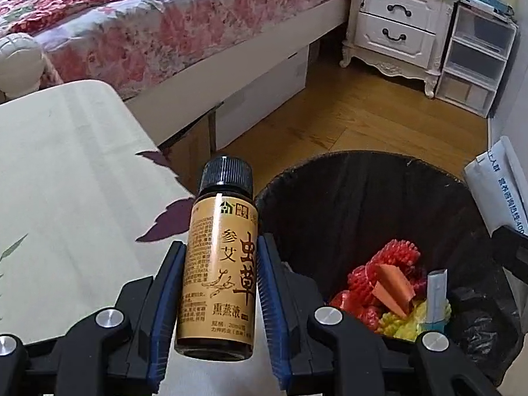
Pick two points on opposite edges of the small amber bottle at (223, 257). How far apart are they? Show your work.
True size ≈ 2.2 cm
Edge pixels: (185, 254), (256, 261)
Size in pixels = √((256 − 185)² + (261 − 254)²) = 71 px
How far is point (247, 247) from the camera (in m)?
0.108
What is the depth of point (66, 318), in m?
0.153
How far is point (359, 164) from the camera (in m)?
0.357
